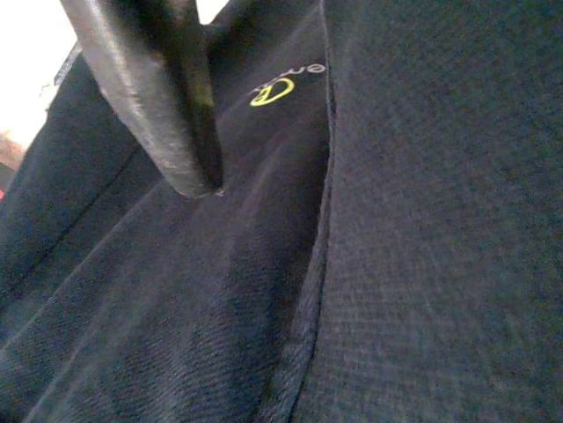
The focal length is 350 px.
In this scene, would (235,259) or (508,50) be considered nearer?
(508,50)

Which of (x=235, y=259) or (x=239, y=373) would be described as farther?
(x=235, y=259)

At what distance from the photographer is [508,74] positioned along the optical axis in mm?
63

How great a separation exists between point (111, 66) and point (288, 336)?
6.0 centimetres

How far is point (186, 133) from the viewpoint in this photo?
0.069 metres

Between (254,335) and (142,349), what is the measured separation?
34mm

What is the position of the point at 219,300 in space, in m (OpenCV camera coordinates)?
(-0.014, 0.018, 0.079)

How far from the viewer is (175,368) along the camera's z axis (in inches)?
3.02

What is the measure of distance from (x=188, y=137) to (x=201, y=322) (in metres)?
0.040

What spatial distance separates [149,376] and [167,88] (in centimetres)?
6.3

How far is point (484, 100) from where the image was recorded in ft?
0.209

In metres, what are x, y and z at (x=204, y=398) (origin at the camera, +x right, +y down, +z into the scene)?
(-0.015, 0.035, 0.069)

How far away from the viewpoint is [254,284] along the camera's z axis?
0.081m

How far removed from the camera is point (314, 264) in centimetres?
6.9

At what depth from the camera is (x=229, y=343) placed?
0.070 metres

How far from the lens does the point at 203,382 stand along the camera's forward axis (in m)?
0.070

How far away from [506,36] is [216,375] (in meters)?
0.085

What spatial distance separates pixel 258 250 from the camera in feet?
0.285

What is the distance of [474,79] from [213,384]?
0.252ft

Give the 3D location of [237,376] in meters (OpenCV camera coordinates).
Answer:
(-0.009, 0.030, 0.067)
